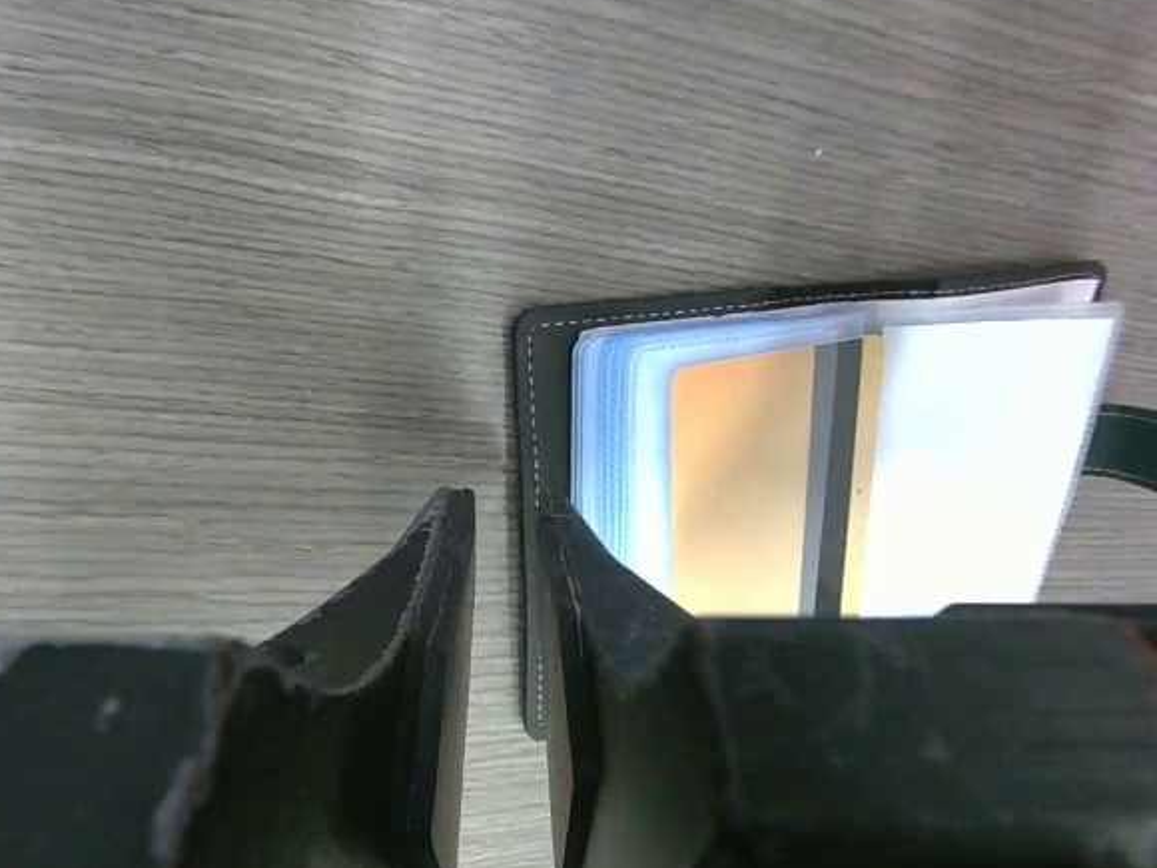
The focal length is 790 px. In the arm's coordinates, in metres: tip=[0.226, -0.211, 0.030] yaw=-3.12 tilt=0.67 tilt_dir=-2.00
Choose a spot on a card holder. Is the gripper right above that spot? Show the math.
Card holder: at (547, 332)
Spot straight below the gripper: (477, 488)
Gap right in the picture ≈ 0.014 m
Gap up in the picture ≈ 0.033 m
Picture right, in the arm's axes = (cos(yaw), sin(yaw)) = (cos(-3.12), sin(-3.12)) = (-1.000, -0.022)
Picture up, in the arm's axes = (-sin(yaw), cos(yaw)) = (0.022, -1.000)
Move = gap right × picture right + gap up × picture up = 0.014 × (-1.000, -0.022) + 0.033 × (0.022, -1.000) = (-0.013, -0.033) m
Target = tip + move = (0.226, -0.211) + (-0.013, -0.033) = (0.213, -0.244) m
Length of the move = √((-0.013)² + (-0.033)²) = 0.035 m
Lined up (within 0.02 m)? 0.035 ≥ 0.02, so no
